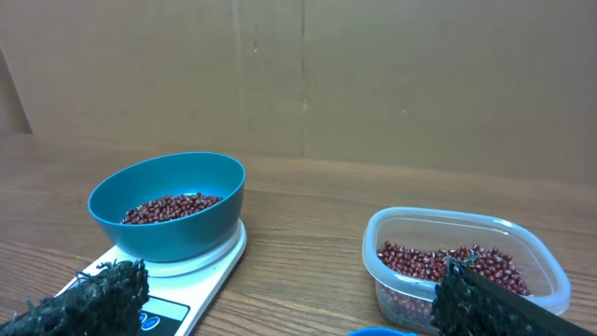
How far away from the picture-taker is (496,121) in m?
0.530

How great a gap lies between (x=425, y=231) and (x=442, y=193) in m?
0.201

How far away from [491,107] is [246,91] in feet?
1.514

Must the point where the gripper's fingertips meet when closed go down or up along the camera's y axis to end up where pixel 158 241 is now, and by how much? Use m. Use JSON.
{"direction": "down", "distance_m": 0.034}

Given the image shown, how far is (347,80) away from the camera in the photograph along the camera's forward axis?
1.877 feet

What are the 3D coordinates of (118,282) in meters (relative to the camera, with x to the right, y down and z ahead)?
(-0.047, 0.031, 0.079)

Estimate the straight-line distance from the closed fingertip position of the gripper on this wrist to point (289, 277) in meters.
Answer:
0.265

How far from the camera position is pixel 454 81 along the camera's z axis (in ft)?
1.719

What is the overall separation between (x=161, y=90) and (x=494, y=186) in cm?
70.4

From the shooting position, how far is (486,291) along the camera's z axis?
2.91 inches

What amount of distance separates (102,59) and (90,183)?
1.038 feet

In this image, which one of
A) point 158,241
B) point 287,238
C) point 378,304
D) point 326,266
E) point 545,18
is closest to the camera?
point 158,241

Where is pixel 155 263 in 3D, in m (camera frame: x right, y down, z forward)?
(-0.143, 0.099, 0.307)

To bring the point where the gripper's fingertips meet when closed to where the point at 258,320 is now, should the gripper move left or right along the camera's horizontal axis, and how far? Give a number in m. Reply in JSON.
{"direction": "left", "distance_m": 0.036}

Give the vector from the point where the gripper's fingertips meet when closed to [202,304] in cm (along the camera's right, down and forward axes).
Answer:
(-8.9, 9.8, 19.4)

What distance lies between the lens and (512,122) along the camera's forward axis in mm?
523

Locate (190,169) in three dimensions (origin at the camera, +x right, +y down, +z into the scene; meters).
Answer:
(-0.146, 0.004, 0.419)

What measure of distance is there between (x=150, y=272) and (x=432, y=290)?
265mm

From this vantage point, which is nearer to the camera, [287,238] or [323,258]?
[323,258]

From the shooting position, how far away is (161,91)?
27.13 inches

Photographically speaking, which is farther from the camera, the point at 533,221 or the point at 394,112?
the point at 394,112

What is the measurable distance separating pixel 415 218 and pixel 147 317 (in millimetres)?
284

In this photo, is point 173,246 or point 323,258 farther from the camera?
point 323,258

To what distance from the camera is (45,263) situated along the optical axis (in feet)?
1.225

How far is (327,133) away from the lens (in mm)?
623

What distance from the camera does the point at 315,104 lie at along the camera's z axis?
60.6 centimetres

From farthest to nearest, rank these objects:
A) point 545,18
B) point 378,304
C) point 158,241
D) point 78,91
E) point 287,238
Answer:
1. point 78,91
2. point 545,18
3. point 287,238
4. point 378,304
5. point 158,241
